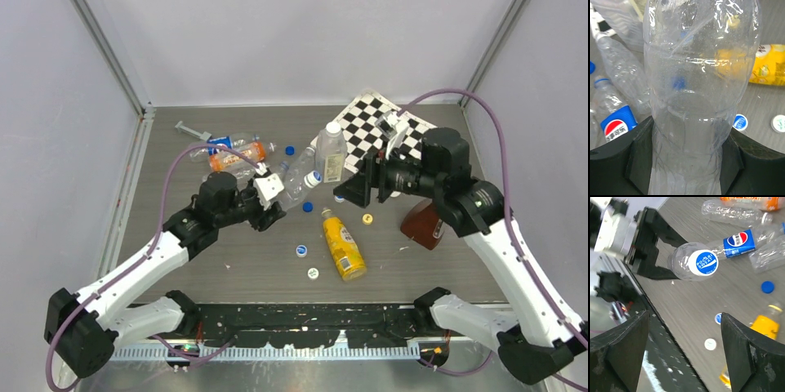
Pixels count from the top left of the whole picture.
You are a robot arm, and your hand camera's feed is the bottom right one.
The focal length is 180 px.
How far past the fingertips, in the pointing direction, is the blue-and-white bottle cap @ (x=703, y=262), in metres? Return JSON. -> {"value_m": 0.07}
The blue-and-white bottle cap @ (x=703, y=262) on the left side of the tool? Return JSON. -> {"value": false}
